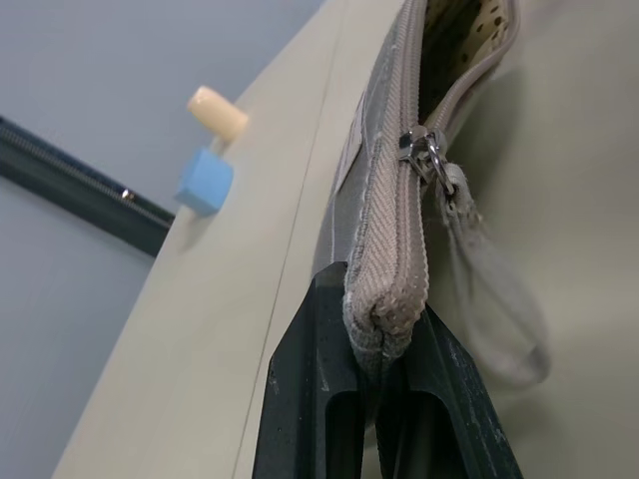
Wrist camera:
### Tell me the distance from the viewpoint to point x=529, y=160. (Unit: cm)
15.6 cm

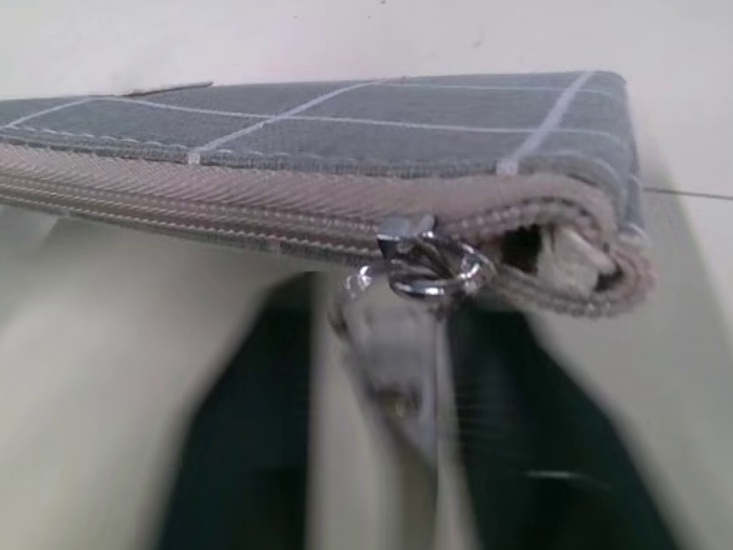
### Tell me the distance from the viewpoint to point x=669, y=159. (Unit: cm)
21.4 cm

